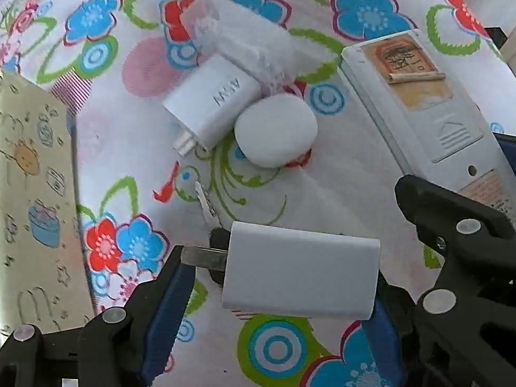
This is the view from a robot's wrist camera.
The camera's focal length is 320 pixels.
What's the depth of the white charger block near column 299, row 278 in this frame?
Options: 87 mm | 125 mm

87 mm

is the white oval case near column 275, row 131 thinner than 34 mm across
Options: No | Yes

No

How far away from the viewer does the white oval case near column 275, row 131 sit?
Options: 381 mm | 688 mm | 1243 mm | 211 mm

211 mm

